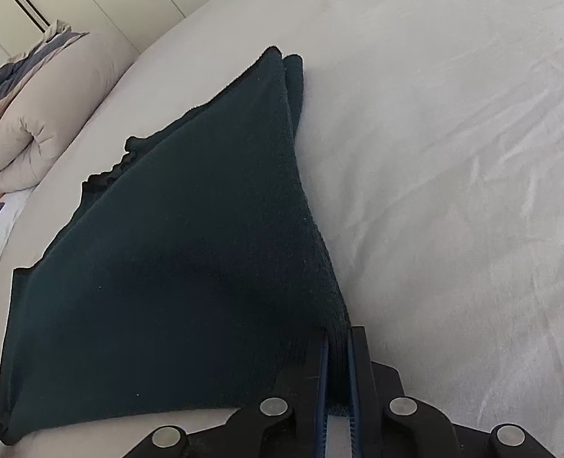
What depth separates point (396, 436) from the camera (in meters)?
0.067

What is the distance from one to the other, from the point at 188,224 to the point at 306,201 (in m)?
0.077

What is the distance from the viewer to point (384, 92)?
21.1 cm

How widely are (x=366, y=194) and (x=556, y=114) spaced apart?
107mm

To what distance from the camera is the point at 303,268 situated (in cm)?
15.5

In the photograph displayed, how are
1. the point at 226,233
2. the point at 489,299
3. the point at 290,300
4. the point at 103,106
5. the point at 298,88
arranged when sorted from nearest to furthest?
the point at 489,299, the point at 290,300, the point at 226,233, the point at 298,88, the point at 103,106

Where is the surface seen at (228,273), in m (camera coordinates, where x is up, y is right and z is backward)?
(-0.022, -0.028, -0.179)

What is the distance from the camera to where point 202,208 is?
0.212m

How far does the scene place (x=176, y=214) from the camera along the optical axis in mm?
222

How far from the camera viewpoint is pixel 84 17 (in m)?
1.675

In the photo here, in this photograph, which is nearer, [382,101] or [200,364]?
[200,364]

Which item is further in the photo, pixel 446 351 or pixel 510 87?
pixel 510 87

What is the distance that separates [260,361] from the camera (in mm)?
148

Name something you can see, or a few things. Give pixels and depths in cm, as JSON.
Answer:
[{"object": "cloth", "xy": [167, 281], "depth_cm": 20.1}]

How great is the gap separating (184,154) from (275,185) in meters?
0.098

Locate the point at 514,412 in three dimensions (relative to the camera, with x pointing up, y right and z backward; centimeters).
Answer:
(-5.9, 7.3, -8.4)

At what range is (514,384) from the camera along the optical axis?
89 mm

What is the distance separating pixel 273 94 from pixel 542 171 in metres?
0.182
